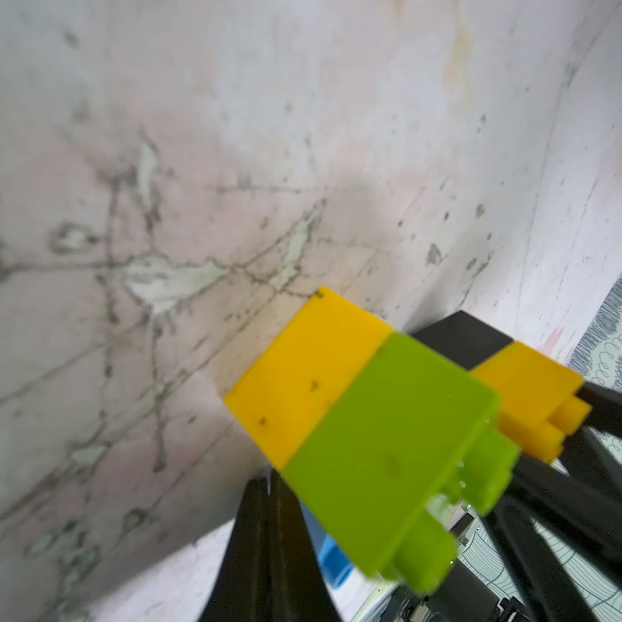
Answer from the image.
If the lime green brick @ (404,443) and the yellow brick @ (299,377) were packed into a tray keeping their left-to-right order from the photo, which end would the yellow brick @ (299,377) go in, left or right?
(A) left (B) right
A
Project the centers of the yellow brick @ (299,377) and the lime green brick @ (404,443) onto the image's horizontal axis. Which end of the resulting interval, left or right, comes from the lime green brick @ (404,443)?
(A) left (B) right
B
